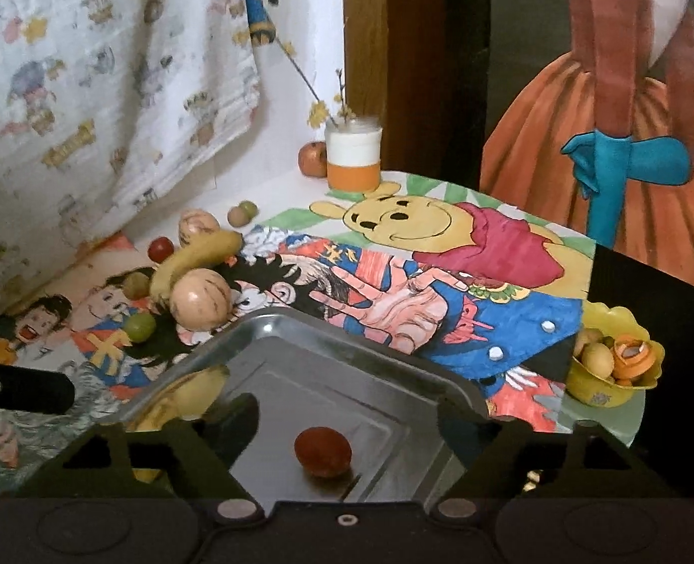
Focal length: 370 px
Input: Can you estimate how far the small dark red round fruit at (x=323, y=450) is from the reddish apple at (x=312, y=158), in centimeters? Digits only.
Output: 49.7
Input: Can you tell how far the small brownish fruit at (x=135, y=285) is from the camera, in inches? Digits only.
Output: 13.1
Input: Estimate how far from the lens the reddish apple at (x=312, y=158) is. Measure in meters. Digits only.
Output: 0.586
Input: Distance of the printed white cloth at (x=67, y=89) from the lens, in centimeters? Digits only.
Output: 27.6
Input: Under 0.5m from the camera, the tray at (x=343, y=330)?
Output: yes
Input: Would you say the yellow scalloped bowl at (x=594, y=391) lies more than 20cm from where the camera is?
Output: yes
